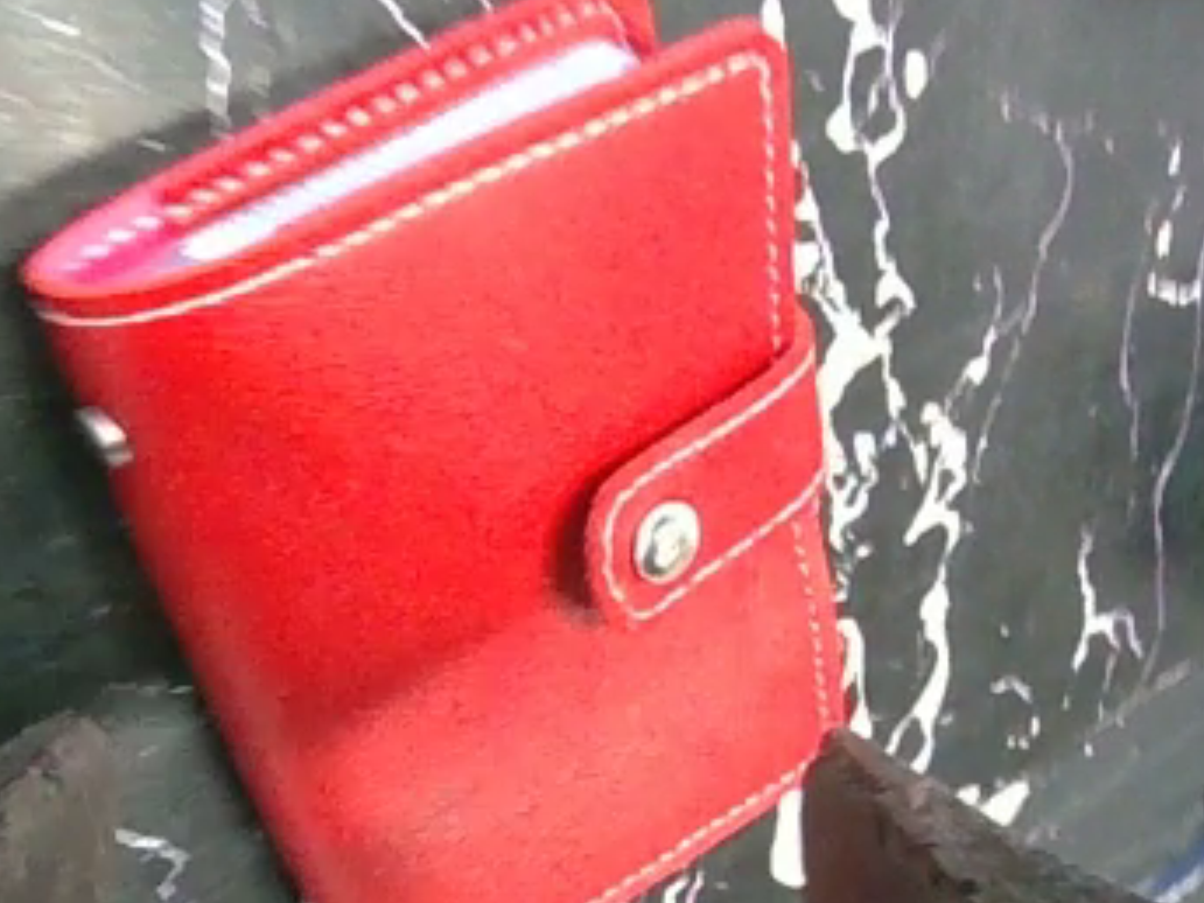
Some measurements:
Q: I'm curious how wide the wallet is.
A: 7.8cm
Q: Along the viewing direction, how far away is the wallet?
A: 15.6cm
